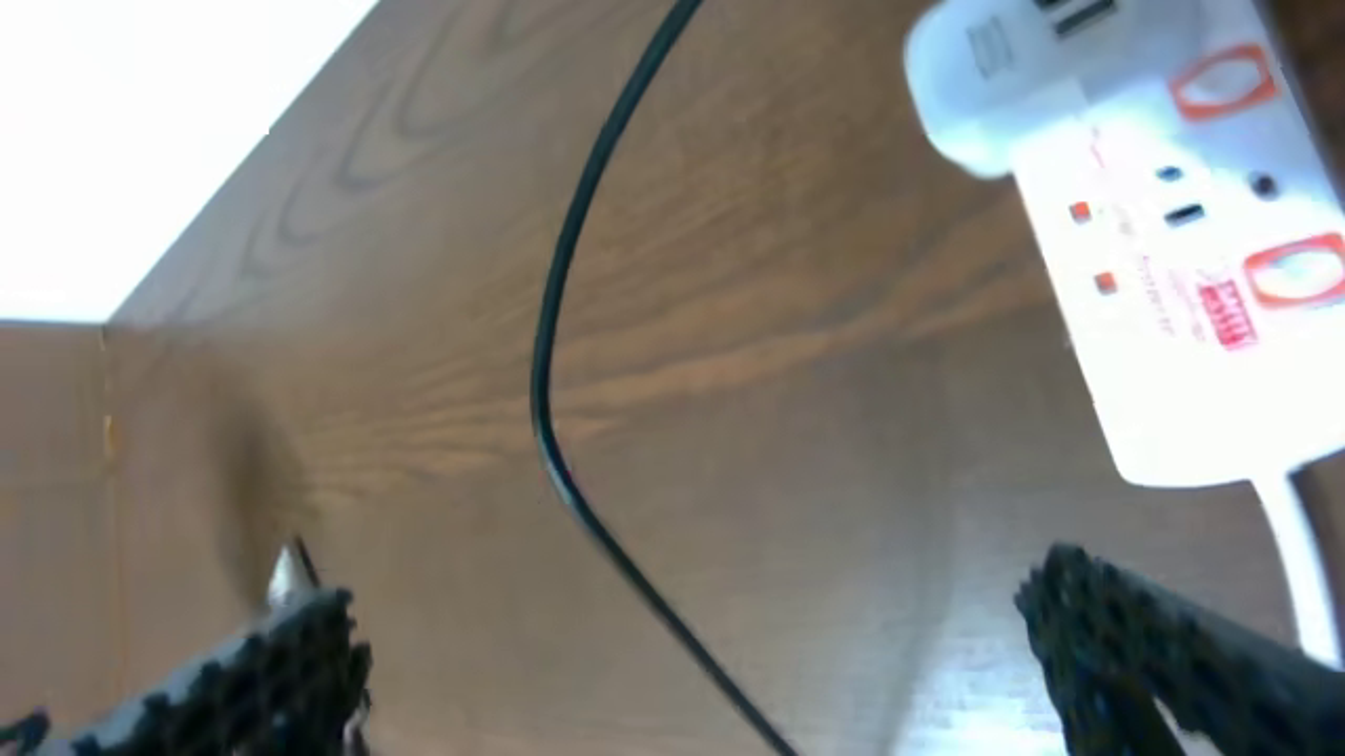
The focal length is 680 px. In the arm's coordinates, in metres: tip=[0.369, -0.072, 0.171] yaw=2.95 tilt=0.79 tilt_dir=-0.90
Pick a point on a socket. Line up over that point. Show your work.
Socket: at (1177, 250)
Spot straight below the gripper: (987, 497)
Gap right in the image ≈ 0.058 m
Gap up in the image ≈ 0.074 m
Image right, in the arm's axes = (cos(yaw), sin(yaw)) = (cos(2.95), sin(2.95)) = (-0.982, 0.190)
Image up, in the arm's axes = (-sin(yaw), cos(yaw)) = (-0.190, -0.982)
Move = gap right × image right + gap up × image up = 0.058 × (-0.982, 0.190) + 0.074 × (-0.190, -0.982) = (-0.071, -0.062) m
New position = tip + move = (0.369, -0.072) + (-0.071, -0.062) = (0.298, -0.134) m
Length of the move = √((-0.071)² + (-0.062)²) = 0.094 m
Already lined up (within 0.02 m)? 0.094 ≥ 0.02, so no
